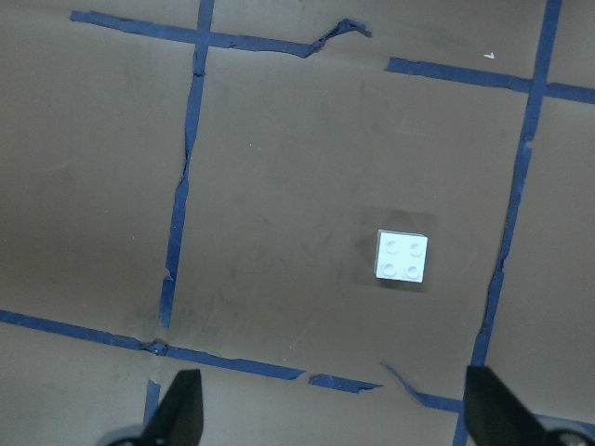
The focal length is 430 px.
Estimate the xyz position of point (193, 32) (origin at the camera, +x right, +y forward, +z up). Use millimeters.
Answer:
(-77, 314, 139)

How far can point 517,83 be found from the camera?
0.298 metres

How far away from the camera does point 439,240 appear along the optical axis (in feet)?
1.026

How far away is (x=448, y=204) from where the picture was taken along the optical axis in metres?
0.310

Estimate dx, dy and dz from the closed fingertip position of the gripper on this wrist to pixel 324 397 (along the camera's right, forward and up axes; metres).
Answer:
(0.008, 0.170, -0.076)

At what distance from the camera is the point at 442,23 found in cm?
30.0

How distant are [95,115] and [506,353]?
0.353 metres

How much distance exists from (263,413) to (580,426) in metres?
0.236

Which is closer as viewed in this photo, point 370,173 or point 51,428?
point 370,173

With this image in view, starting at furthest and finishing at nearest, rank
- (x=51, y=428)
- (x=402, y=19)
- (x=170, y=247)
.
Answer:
1. (x=51, y=428)
2. (x=170, y=247)
3. (x=402, y=19)

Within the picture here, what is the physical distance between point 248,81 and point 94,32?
0.122 metres

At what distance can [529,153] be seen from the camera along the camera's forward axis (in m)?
0.302

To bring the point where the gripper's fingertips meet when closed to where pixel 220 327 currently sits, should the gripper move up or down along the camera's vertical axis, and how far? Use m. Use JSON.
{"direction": "down", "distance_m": 0.023}

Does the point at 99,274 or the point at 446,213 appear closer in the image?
the point at 446,213

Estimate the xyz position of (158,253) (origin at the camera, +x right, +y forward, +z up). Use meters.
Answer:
(-0.108, 0.331, -0.023)

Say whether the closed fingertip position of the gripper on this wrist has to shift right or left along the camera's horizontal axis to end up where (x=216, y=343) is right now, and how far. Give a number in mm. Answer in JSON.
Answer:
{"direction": "left", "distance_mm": 76}

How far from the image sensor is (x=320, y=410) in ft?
1.088

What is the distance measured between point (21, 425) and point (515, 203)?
42.5cm

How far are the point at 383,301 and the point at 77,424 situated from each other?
10.47 inches

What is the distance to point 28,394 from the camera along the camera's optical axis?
351mm

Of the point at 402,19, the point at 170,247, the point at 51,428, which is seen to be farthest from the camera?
the point at 51,428

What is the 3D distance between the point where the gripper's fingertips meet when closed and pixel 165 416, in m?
0.066

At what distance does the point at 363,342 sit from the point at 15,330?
27.8 centimetres

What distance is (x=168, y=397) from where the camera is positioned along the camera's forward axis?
12.6 cm

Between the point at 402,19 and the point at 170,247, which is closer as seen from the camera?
the point at 402,19

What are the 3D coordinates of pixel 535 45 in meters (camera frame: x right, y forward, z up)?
(0.162, 0.296, 0.122)

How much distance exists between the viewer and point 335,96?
31.0cm
